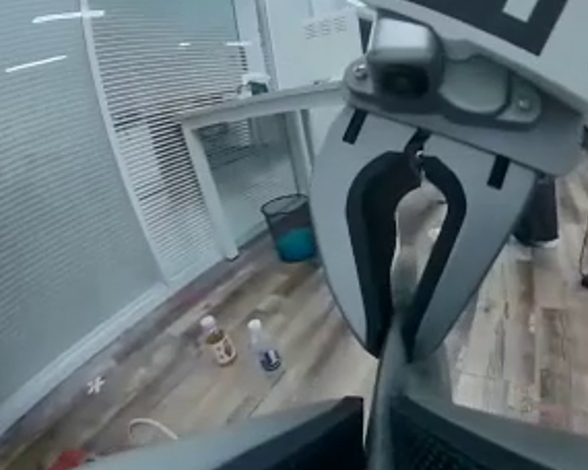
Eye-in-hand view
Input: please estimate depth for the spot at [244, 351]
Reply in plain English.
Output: Maybe 1.0 metres.
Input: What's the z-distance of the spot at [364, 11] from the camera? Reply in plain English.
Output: About 1.0 metres from the camera.
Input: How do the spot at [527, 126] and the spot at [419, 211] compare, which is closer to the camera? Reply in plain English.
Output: The spot at [527, 126] is nearer.
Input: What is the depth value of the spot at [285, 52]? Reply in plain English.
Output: Maybe 2.0 metres.
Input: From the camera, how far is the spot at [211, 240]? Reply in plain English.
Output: 1.7 metres.
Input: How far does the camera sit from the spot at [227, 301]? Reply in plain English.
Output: 1.3 metres.
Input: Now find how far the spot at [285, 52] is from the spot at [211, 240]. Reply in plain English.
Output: About 1.3 metres, straight-line.
